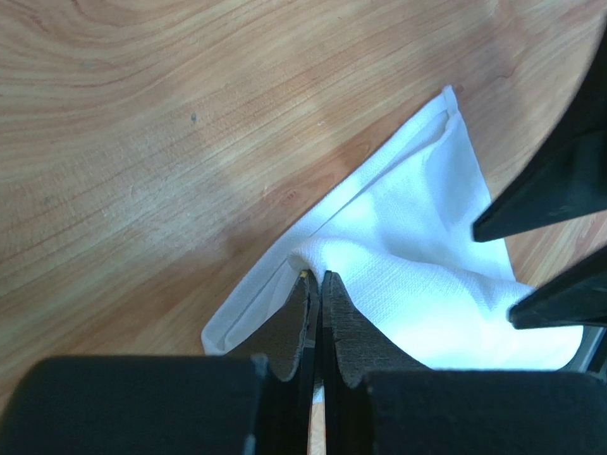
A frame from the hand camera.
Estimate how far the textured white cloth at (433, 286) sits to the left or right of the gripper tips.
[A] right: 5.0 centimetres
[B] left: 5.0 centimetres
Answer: [A]
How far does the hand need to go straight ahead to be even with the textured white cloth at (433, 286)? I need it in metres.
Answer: 0.018 metres
